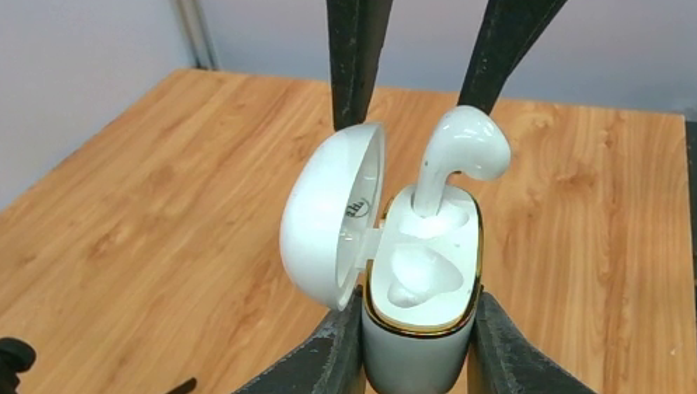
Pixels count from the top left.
Query: How far does point <176, 215> lie from the point of view of this shot? Roughly is fine.
Result: 66 cm.
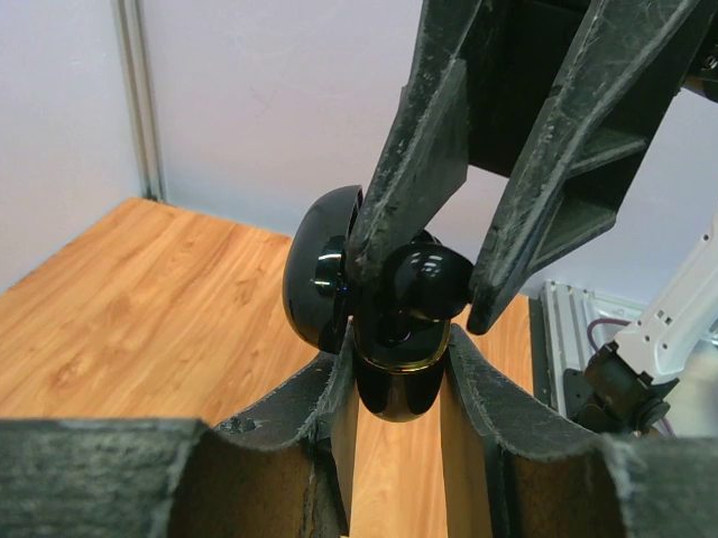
Query: How far does point <543, 339> lie from the point of view of this shot? Roughly is fine.
Result: 74 cm.
